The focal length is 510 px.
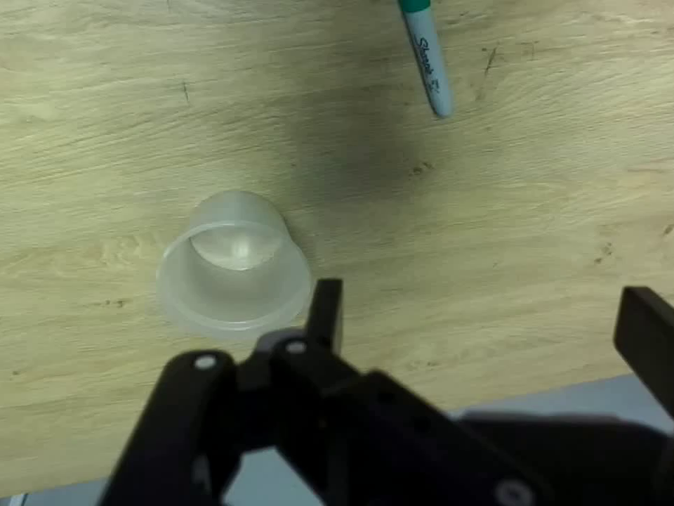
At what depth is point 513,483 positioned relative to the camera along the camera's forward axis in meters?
0.068

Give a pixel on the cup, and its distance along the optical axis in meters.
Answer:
(236, 277), 0.490 meters

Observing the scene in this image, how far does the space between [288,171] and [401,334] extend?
0.239 meters

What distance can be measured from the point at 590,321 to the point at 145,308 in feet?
1.668

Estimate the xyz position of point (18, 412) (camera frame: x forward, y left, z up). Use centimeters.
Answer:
(55.8, 32.8, -16.5)

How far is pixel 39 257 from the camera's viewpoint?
18.09 inches

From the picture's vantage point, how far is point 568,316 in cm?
60.6

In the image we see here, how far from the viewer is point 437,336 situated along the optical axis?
0.591 metres

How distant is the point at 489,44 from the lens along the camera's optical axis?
1.327ft

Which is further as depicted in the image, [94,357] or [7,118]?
[94,357]

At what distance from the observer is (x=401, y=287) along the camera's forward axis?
0.540 meters

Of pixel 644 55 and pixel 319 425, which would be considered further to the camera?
pixel 644 55

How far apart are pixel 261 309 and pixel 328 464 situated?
0.370 m

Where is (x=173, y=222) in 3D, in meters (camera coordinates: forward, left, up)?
(0.459, 0.141, 0.027)

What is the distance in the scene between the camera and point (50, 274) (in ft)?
1.545

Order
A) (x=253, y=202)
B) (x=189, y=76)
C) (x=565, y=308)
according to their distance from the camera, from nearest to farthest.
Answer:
1. (x=189, y=76)
2. (x=253, y=202)
3. (x=565, y=308)

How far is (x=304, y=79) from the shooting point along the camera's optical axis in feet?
1.304

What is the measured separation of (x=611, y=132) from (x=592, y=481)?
0.472 meters
